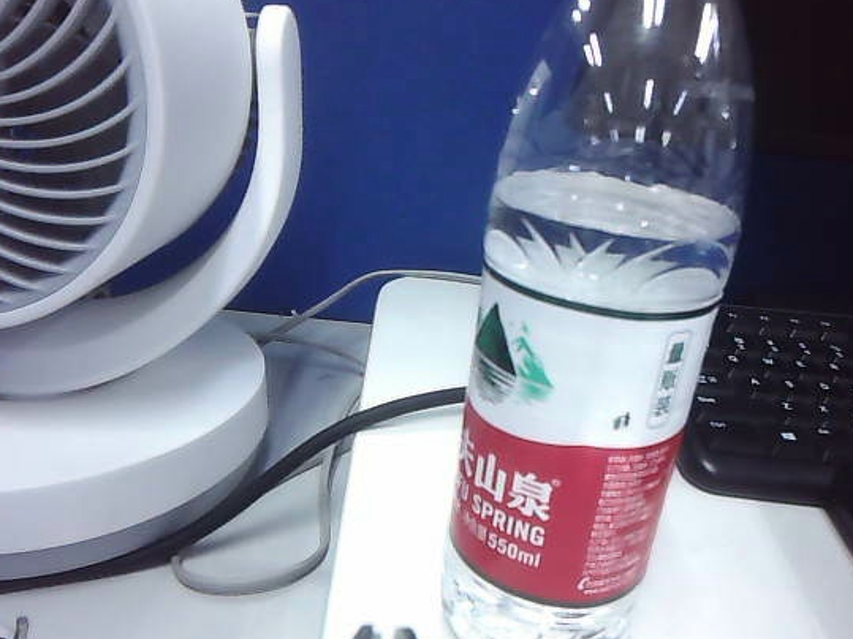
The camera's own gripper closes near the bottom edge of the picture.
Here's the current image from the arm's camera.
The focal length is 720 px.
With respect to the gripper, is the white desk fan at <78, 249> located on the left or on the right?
left
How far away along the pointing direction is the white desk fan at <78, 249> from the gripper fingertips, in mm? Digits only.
183
